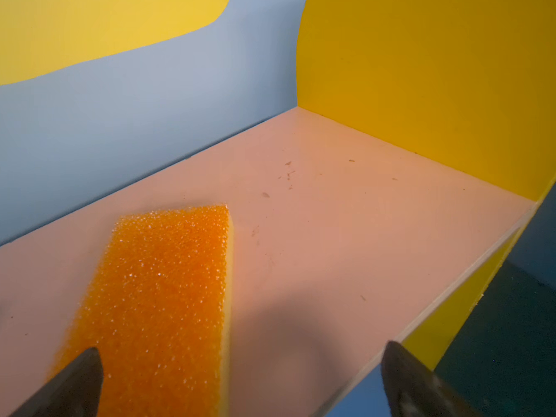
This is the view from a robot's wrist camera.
[request] If you had to point to where the sponge at pixel [153, 312] is, would you point right or left of centre?
[reply] left
[request] When adding a border on one side to centre the pink board at pixel [366, 228], which side is left without a border, right or left?
[reply] left
[request] Should someone behind the camera, looking the same way, grab the sponge at pixel [153, 312] with their left or right hand if they want to reach across their body?
[reply] right
